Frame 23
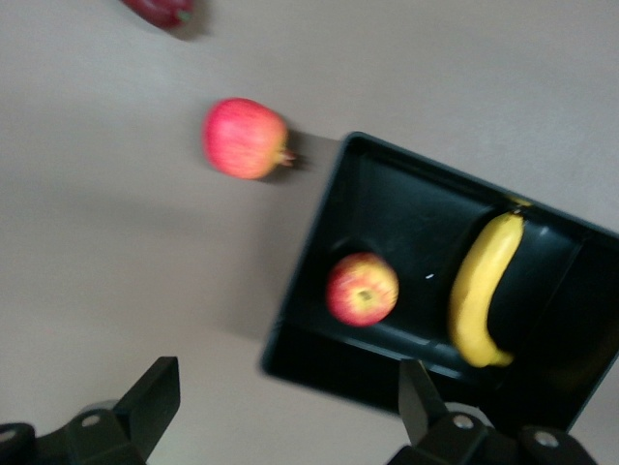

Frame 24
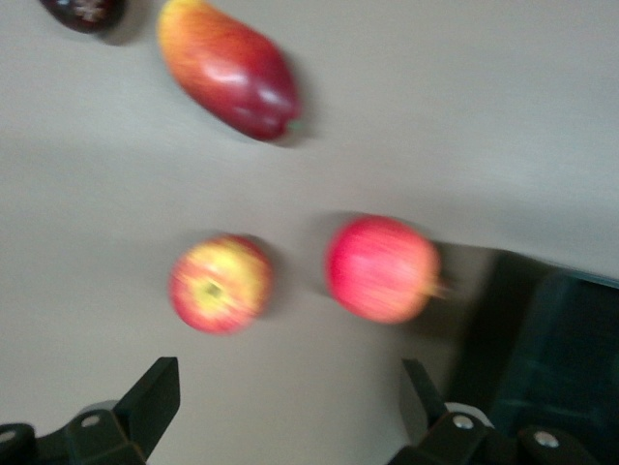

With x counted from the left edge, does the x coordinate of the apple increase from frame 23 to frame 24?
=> No
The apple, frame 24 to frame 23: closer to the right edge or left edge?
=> Right edge
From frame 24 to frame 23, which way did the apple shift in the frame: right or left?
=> Right
